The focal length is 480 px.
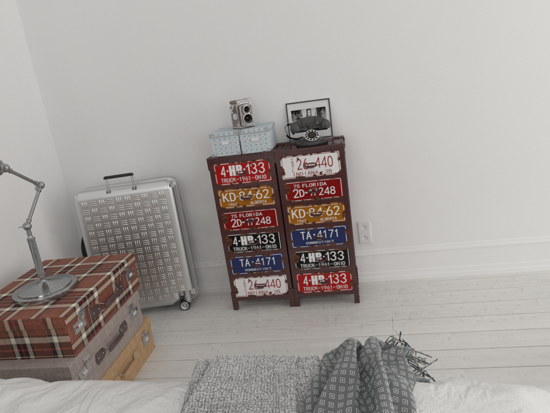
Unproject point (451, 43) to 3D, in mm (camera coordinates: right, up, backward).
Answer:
(944, 872, -2548)

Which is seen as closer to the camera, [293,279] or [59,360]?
[59,360]

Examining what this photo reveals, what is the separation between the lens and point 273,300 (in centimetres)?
293

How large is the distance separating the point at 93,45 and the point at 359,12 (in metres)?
1.55

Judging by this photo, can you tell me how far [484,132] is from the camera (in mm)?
2656

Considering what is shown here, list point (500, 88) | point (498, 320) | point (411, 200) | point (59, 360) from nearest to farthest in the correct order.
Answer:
point (59, 360) → point (498, 320) → point (500, 88) → point (411, 200)

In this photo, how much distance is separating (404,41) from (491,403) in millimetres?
1996

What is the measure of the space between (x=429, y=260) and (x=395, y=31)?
135 centimetres

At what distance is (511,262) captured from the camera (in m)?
2.84

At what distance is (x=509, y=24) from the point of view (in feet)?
8.15

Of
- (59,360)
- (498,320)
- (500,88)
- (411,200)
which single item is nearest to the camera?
(59,360)

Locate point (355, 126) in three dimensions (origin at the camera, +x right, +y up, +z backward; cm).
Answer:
(46, 46, -275)

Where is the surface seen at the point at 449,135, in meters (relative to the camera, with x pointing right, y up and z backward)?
(0.99, 0.40, -2.69)

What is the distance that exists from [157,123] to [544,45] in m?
2.19

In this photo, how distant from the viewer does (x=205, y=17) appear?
268 cm

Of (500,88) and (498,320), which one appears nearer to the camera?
(498,320)

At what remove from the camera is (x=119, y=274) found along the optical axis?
90.0 inches

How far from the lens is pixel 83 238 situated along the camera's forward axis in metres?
2.83

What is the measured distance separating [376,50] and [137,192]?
5.11 ft

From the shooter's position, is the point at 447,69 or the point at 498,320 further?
the point at 447,69

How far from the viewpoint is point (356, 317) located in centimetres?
260

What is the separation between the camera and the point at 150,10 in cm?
272

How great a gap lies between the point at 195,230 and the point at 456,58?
1842 mm
